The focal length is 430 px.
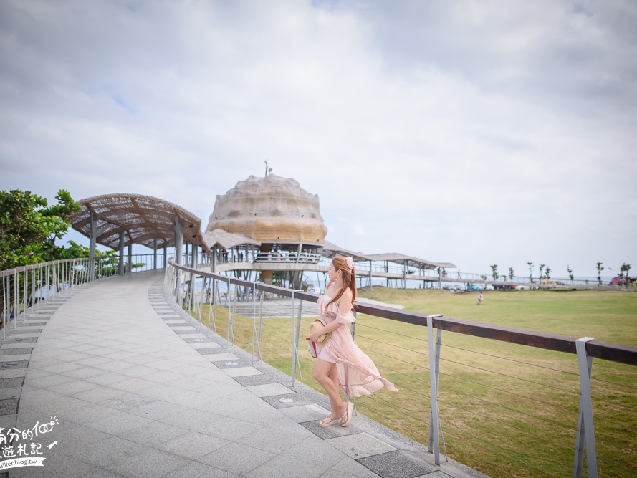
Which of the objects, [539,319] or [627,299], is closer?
[539,319]

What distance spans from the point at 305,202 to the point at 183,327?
122ft

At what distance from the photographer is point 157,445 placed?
2962 mm

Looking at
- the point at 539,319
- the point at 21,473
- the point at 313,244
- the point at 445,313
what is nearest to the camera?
the point at 21,473

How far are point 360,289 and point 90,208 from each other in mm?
31054

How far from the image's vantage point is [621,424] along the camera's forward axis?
19.6 feet

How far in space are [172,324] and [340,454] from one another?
6083 millimetres

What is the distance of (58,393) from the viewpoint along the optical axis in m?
4.03

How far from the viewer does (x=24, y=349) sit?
19.0 feet

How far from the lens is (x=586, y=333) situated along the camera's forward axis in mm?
14641

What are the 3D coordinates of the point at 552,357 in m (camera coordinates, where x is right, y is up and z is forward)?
(6.04, -3.06, 11.17)

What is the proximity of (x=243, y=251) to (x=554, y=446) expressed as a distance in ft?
117

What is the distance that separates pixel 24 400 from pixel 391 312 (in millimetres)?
3332

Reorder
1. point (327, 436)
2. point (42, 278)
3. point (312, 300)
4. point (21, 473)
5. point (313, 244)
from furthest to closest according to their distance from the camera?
point (313, 244) → point (42, 278) → point (312, 300) → point (327, 436) → point (21, 473)

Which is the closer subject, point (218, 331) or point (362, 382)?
point (362, 382)

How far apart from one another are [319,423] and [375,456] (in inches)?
26.4

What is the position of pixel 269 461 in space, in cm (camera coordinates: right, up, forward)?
(-32, -143, 275)

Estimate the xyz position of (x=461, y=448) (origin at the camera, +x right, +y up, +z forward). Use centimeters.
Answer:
(180, -262, 540)

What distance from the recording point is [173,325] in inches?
320

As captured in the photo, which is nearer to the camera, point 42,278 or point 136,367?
point 136,367

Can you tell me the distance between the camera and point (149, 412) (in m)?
3.58

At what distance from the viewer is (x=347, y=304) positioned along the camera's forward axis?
3.30 metres

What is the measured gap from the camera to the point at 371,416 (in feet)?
21.6
